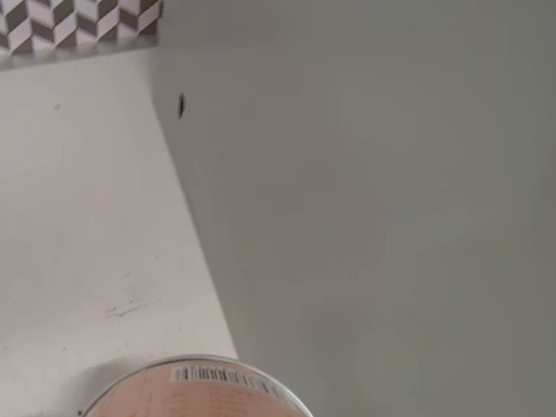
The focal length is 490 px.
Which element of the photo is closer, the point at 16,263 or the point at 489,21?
the point at 489,21

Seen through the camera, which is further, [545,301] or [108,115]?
[108,115]

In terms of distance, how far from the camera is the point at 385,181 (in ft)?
0.772

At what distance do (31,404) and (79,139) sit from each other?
264mm

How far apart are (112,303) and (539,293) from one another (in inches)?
13.42

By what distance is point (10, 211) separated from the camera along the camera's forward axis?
43.3 centimetres

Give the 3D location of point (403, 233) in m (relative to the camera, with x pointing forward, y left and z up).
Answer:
(0.229, -0.054, -0.012)

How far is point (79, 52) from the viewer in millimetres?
583

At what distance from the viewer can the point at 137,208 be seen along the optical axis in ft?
1.574

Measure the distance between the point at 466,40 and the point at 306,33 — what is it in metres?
0.102

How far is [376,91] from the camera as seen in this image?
23.5 centimetres

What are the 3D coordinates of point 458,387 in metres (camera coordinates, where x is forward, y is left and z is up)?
(0.208, -0.074, -0.070)

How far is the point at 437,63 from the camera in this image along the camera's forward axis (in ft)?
0.674

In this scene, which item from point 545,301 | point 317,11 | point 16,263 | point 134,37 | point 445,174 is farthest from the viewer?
point 134,37

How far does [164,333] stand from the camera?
0.419 metres

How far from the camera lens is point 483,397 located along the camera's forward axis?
0.197 m

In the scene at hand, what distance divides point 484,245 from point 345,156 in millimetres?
86

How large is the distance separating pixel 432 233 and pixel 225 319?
0.267 m

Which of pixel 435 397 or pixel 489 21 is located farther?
pixel 435 397

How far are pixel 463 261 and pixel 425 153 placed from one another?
4.3 cm

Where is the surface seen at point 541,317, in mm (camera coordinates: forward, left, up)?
(174, -85, -35)

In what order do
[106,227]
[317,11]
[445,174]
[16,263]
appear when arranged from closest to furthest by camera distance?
[445,174] < [317,11] < [16,263] < [106,227]

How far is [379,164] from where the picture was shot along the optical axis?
0.238m
